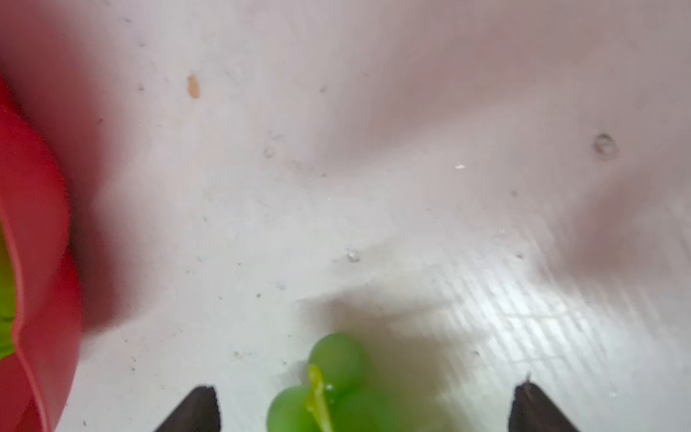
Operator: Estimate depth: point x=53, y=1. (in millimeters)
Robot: 164 mm
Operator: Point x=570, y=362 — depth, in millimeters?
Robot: 121 mm
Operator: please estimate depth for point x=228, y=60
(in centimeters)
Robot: 13.7 cm
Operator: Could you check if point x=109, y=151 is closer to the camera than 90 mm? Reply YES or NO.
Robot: NO
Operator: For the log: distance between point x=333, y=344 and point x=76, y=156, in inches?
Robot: 5.2 in
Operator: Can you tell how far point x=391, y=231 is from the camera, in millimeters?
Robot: 132 mm
